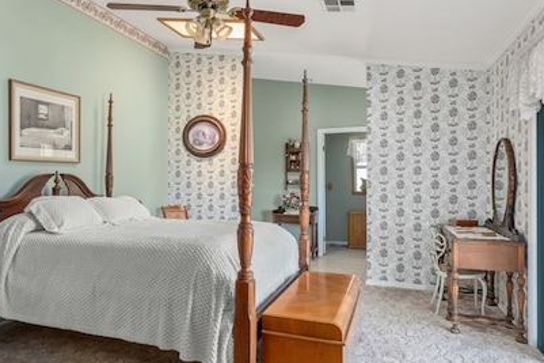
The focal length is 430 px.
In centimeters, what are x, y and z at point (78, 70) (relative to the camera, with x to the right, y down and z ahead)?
(-198, -114, 415)

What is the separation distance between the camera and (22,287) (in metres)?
2.75

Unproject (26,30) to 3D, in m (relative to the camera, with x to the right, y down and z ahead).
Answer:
(-2.14, -1.31, 3.48)

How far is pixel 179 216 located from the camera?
222 inches

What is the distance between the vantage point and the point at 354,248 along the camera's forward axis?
8.26m

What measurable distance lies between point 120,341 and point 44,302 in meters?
0.77

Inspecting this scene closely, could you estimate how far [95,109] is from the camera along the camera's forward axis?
14.7 ft

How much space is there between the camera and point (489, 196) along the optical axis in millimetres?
5082

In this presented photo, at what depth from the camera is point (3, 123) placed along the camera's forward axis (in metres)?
3.28

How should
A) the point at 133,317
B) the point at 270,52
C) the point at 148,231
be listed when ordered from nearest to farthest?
1. the point at 133,317
2. the point at 148,231
3. the point at 270,52

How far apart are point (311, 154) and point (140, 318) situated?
5333 mm

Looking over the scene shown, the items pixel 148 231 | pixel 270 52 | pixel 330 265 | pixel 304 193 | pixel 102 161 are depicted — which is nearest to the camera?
pixel 148 231

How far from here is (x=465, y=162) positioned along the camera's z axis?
17.2 ft

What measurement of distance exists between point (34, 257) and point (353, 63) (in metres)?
4.49

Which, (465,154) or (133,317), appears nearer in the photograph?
(133,317)

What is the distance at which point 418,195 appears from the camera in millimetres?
5340

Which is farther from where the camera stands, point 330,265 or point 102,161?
point 330,265

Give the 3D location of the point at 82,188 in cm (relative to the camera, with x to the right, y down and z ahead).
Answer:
(-191, 7, 411)

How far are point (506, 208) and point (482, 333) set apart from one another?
1.13 meters

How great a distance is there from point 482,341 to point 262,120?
4705 millimetres

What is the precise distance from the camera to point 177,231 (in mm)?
3223

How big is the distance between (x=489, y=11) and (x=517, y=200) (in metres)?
1.59
